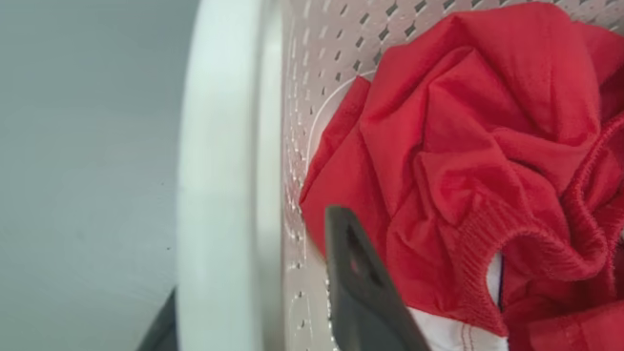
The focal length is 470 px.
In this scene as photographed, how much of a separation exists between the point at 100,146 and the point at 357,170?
134 mm

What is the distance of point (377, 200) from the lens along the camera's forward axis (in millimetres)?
163

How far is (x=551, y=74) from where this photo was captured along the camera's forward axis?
16.3cm

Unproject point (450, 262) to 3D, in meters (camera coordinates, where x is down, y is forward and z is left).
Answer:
(0.027, 0.146, -0.043)

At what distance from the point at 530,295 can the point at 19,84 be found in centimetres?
24.4

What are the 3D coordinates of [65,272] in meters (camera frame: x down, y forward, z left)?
(0.047, 0.216, 0.120)

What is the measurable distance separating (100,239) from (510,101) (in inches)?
7.40

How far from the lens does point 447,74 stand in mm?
166

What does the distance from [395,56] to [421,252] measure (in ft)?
0.236

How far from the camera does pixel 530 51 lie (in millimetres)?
164

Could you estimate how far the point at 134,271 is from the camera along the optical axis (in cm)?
21.8

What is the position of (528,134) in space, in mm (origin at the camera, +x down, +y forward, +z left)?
(-13, 160, -71)

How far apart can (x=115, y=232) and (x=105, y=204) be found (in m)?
0.015

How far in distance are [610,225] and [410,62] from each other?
0.089m

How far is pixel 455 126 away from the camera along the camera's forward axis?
159mm

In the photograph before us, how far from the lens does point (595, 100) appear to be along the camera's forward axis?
16.4 cm

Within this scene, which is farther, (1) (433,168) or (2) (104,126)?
(2) (104,126)

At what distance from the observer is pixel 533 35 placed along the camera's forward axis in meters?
0.164

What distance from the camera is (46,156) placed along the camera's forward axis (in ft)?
0.726

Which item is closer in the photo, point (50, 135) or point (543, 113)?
point (543, 113)

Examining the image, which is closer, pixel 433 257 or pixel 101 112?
pixel 433 257
